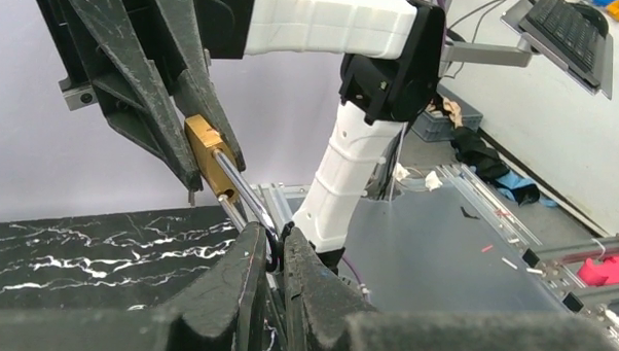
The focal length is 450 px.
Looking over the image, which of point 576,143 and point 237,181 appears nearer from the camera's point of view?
point 237,181

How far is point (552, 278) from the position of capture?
84.0 centimetres

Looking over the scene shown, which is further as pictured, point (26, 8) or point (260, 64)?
point (260, 64)

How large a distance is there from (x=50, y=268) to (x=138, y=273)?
0.13 meters

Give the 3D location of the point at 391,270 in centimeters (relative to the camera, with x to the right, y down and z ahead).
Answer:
(14.2, 16.5, 78.4)

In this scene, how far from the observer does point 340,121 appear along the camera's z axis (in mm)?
514

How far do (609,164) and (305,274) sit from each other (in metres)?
2.58

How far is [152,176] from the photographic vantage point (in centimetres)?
78.1

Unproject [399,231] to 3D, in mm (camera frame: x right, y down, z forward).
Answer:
(173, 108, 876)

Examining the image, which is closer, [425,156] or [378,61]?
[378,61]

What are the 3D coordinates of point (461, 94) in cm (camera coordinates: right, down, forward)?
(102.7, -55.2, 310.0)

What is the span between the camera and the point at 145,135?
20.9 centimetres

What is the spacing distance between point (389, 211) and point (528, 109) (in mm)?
2079

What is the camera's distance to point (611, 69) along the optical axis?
0.75 metres

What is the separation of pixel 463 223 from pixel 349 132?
1.731ft

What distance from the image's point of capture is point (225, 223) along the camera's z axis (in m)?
0.80

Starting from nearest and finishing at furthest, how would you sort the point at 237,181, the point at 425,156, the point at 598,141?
the point at 237,181 → the point at 598,141 → the point at 425,156

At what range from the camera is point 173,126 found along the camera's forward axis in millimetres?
179

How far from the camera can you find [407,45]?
17.10 inches

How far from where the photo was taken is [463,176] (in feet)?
3.55

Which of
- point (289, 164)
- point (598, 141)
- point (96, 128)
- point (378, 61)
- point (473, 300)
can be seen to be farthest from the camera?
point (598, 141)

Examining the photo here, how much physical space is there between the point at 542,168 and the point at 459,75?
877mm

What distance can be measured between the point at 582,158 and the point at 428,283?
200.6cm
